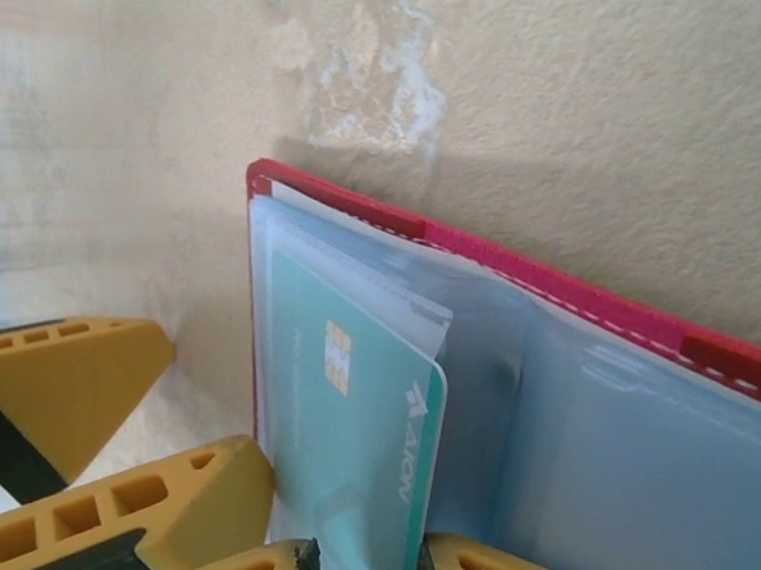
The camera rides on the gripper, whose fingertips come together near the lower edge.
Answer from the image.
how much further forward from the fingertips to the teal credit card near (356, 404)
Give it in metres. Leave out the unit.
0.014
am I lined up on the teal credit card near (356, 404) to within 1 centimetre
Nope.
